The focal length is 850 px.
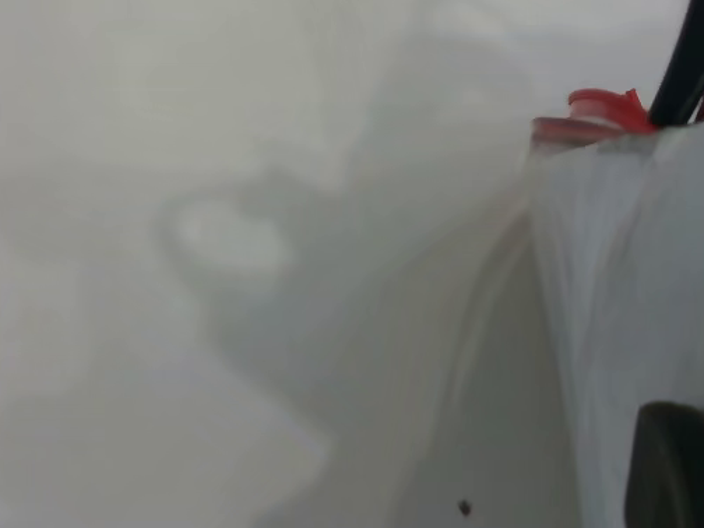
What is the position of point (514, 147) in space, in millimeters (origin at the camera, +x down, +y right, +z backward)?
(-51, 71, -372)

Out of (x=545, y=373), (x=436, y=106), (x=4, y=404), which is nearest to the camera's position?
(x=4, y=404)

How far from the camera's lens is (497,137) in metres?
0.37

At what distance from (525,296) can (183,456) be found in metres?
0.14

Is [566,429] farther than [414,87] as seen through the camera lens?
No

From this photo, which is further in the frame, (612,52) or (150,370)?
(612,52)

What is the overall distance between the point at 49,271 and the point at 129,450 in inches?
2.71

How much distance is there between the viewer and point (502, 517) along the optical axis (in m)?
0.28

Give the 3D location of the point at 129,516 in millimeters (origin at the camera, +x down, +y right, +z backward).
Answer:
(74, -65, -255)

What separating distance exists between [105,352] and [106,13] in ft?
0.51

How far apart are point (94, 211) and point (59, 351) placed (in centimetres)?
5.6

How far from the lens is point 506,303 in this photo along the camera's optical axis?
32.8 centimetres

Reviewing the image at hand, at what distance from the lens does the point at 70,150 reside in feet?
1.05

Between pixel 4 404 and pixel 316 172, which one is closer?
pixel 4 404

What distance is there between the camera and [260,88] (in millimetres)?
355

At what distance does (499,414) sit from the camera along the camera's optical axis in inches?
11.89

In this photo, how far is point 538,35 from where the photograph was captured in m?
0.41

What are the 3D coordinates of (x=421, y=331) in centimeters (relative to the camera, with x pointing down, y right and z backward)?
(2.5, 2.5, -31.2)

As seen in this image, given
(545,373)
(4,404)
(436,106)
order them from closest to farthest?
(4,404)
(545,373)
(436,106)

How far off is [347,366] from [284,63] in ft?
0.47

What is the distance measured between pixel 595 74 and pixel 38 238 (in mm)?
262

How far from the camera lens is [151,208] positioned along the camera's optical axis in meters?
0.31

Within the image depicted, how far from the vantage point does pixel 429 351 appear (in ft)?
1.01
